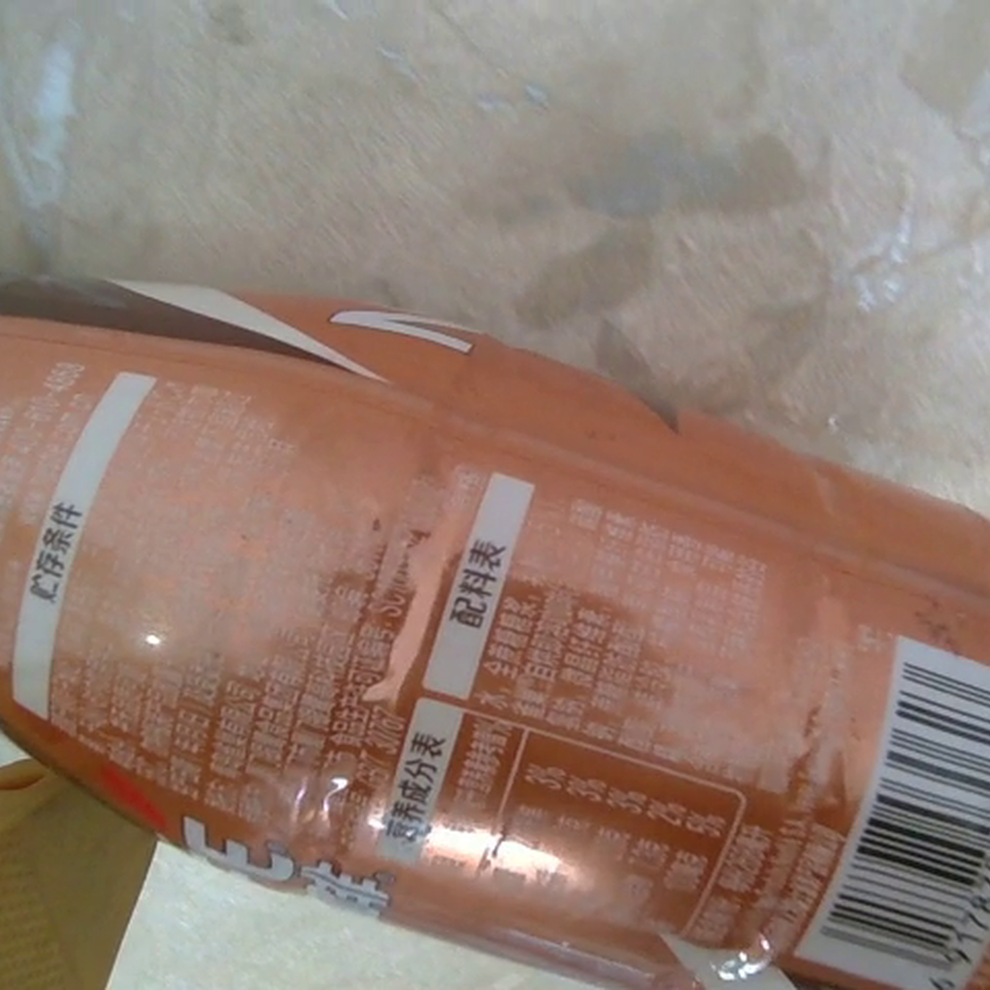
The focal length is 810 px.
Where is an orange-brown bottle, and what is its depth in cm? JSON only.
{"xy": [516, 661], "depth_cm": 6.2}
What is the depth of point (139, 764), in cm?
6.5
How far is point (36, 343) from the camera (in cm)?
7.1
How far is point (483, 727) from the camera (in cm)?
6.2
